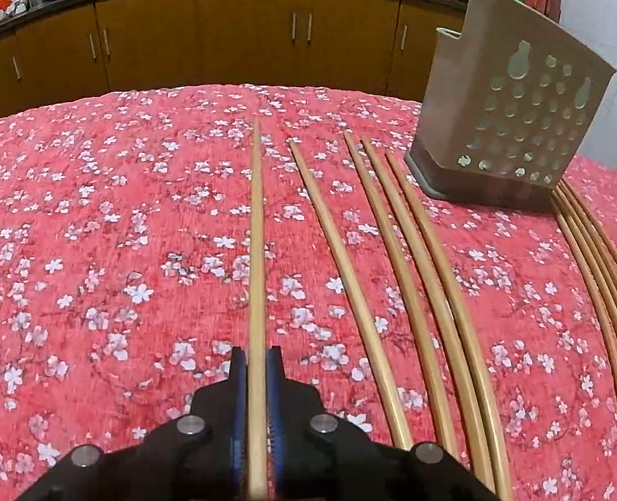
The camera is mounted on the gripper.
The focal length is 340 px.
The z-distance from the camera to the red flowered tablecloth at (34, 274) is 136 mm.
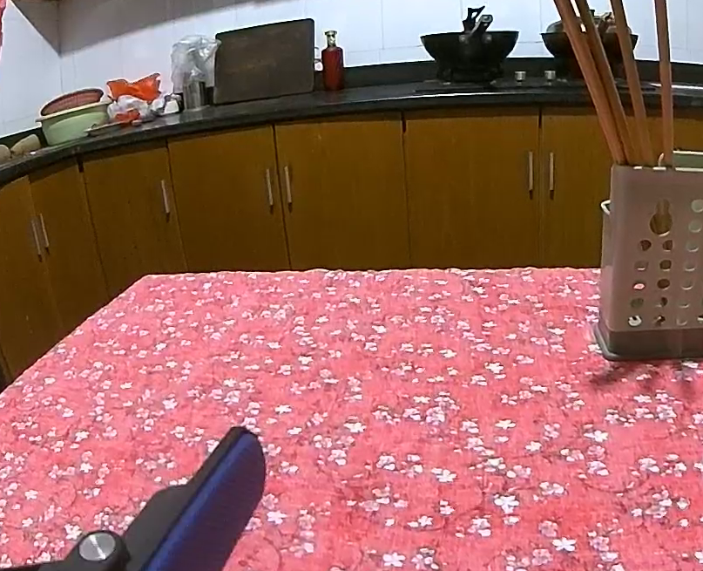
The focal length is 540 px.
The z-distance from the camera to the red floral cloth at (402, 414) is 331 mm.
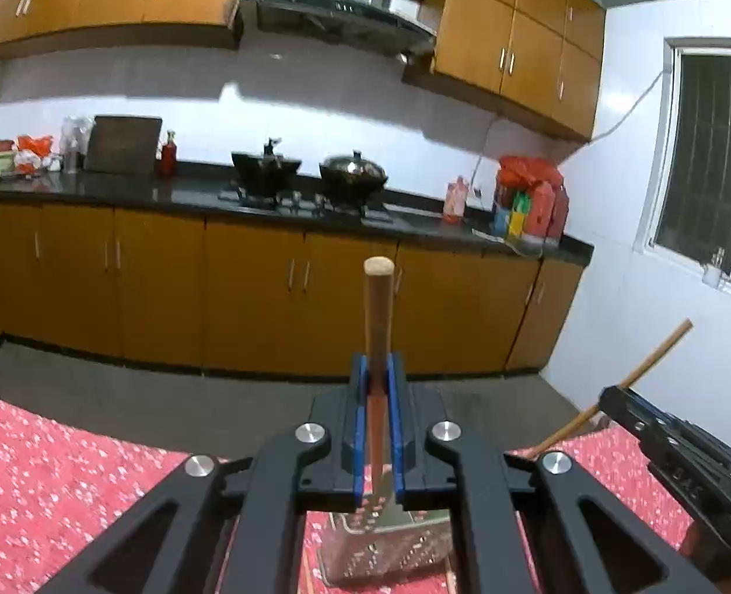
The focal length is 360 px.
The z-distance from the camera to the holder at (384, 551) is 258 mm.
